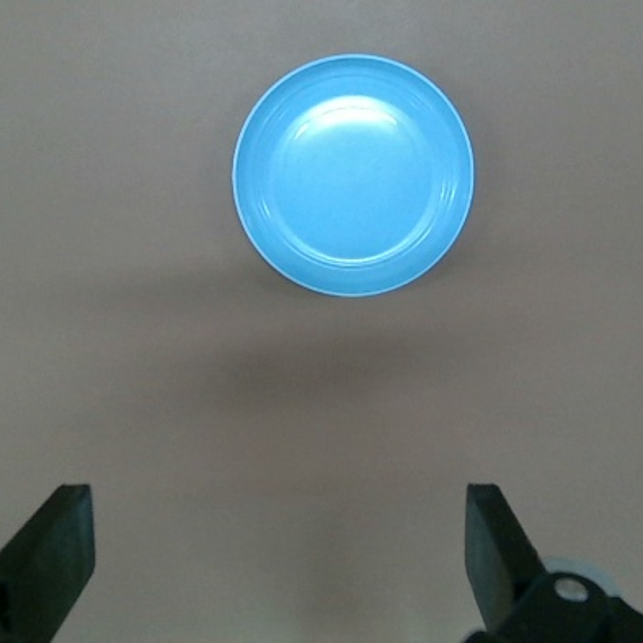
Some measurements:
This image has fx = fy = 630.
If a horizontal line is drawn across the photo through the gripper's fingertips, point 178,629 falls below it.
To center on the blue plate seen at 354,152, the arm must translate right.
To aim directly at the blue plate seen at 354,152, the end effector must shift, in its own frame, up.
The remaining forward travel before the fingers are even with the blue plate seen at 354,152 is 38 centimetres.
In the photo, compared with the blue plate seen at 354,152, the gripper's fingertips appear lower.
